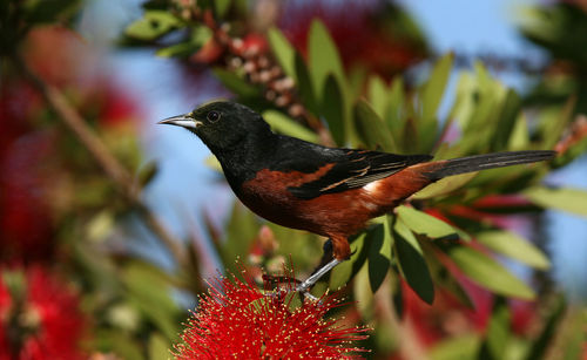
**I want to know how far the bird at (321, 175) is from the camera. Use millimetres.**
approximately 374 mm

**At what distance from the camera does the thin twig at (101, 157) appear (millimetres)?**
approximately 471 mm

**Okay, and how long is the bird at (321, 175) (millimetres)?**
approximately 161 mm

